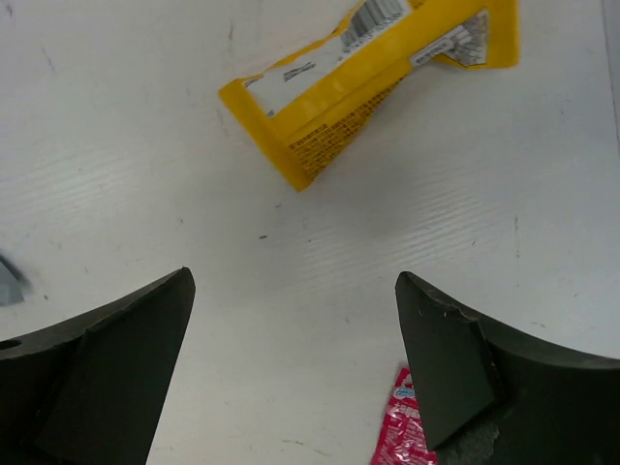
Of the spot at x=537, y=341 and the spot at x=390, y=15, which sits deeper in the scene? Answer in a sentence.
The spot at x=390, y=15, it's more distant.
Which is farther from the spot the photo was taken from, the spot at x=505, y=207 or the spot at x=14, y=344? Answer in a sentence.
The spot at x=505, y=207 is more distant.
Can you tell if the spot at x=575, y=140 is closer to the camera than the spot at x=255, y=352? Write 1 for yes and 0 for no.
1
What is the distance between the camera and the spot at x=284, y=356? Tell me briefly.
Approximately 25.2 centimetres.
